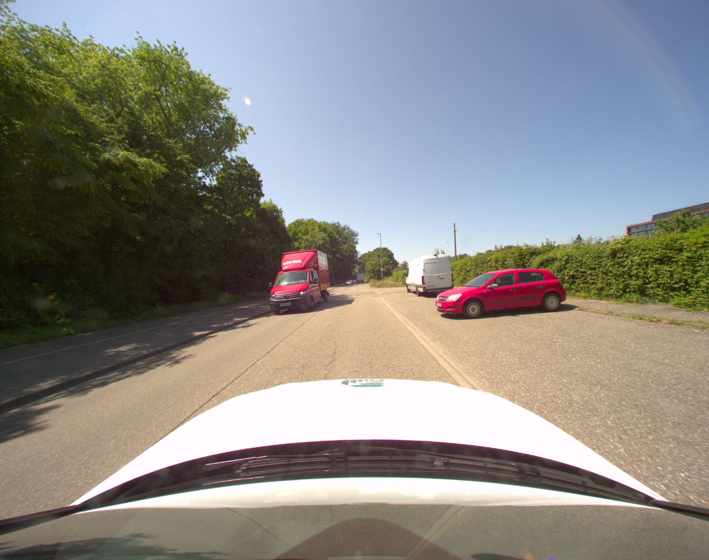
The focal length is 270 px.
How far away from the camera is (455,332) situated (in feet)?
22.1

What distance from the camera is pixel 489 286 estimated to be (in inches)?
339

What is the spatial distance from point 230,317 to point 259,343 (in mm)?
6328

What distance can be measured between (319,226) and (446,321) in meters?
72.4

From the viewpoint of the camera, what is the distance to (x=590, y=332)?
571 centimetres

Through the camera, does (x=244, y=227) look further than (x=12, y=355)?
Yes

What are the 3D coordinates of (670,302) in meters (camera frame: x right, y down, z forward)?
(8.55, 0.65, 7.29)

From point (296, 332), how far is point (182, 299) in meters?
14.2

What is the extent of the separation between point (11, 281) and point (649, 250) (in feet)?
65.9

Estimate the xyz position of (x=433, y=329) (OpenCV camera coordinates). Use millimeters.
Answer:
(2040, 1388, 7347)

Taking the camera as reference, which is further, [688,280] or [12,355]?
[688,280]

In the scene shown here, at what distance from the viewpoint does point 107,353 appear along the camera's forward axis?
6281 mm

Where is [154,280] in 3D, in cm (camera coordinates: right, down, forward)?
(-1096, 12, 1417)

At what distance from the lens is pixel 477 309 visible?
8579 millimetres

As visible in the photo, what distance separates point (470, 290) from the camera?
864cm

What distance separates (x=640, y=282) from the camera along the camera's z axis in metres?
8.06

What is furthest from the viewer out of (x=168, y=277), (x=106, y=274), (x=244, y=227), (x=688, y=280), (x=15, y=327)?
(x=244, y=227)

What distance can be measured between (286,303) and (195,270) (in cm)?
791

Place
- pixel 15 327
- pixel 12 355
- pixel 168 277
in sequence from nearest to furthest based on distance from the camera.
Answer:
pixel 12 355, pixel 15 327, pixel 168 277

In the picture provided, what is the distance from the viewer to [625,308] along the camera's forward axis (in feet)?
24.8

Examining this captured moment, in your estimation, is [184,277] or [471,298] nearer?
[471,298]

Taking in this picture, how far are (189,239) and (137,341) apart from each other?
10.4 metres

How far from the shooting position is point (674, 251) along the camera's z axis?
710 centimetres
